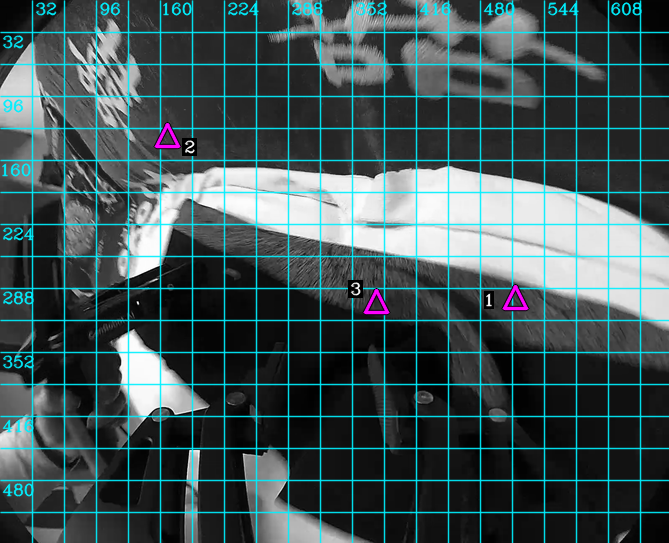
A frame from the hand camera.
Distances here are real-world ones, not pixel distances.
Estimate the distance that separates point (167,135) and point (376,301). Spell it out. thirty-one centimetres
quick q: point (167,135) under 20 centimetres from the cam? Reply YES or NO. NO
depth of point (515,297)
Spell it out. thirteen centimetres
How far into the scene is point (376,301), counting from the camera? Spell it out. seventeen centimetres
